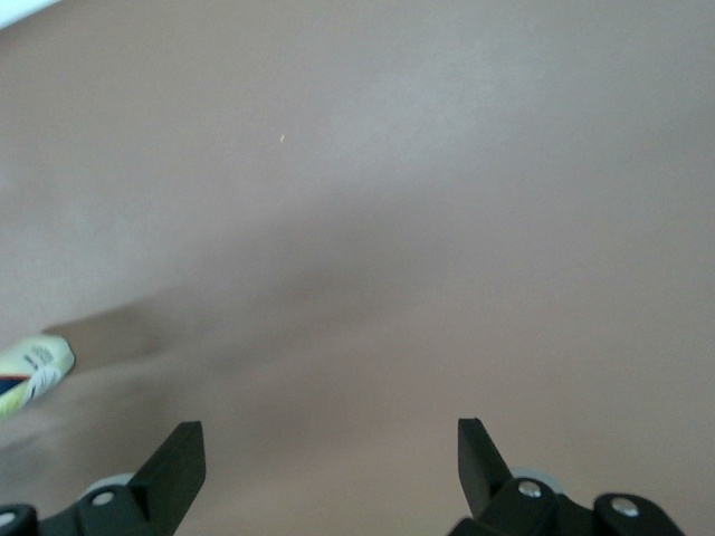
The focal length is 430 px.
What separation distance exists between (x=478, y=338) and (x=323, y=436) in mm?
260

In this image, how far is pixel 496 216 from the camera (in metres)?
0.54

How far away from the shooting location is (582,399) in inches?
23.73

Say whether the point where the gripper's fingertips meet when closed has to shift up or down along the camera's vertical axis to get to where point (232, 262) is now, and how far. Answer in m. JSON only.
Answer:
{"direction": "up", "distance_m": 0.069}

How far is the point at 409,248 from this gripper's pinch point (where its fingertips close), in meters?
0.41

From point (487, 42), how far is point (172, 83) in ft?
1.23

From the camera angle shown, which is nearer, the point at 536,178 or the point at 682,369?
the point at 536,178

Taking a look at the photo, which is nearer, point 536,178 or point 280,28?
point 280,28

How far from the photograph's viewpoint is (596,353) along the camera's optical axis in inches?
23.10

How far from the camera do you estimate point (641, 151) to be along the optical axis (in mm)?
524

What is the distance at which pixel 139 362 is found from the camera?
0.59 meters

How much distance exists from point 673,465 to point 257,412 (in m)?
0.61

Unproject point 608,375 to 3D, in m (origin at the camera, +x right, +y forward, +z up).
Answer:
(0.344, 0.594, -0.147)

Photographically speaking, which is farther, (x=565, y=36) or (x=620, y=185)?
(x=620, y=185)

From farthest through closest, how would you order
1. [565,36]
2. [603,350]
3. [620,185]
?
[603,350] → [620,185] → [565,36]

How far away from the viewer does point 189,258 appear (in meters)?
0.56

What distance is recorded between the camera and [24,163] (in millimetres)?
533

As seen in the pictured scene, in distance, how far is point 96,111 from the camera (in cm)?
51.8

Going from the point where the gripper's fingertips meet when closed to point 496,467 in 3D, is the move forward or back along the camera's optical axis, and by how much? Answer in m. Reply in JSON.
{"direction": "back", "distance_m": 0.049}

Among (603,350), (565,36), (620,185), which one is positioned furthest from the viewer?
(603,350)

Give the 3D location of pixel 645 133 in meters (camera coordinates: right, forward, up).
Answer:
(0.346, 0.519, 0.165)

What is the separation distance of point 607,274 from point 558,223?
9.7 cm

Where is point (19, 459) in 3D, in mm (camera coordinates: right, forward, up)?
(-501, 631, -279)

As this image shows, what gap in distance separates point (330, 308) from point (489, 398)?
0.844 feet

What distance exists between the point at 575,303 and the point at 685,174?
20.4cm

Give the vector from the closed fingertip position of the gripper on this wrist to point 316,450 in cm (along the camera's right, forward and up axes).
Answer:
(-5.2, 46.0, -20.2)

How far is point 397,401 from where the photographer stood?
0.60m
